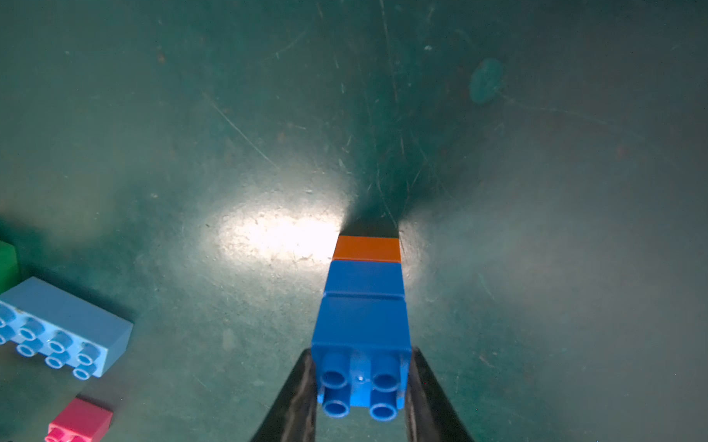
Question: Estimate the real-world distance between the surface at (333,103) and the surface at (216,43). Report lengths in metres.
Answer: 0.053 m

Question: does the camera sit more than 0.3 m from the surface at (333,103)
(Y/N)
Answer: N

Question: Is the surface at (316,56) at less than 0.25 m from the camera? (Y/N)
Answer: Y

Question: farther from camera: the surface at (650,311) than the surface at (428,169)? (Y/N)
Answer: Y

Question: Does the surface at (216,43) appear deeper in the image than the surface at (187,177)? (Y/N)
Answer: N

Question: Tell me the distance from the camera to the surface at (224,234). Report lengths in metres.
Answer: 0.143 m

Question: In the actual world, the surface at (428,169) is how far from the surface at (650,311) (metres)?
Answer: 0.142 m

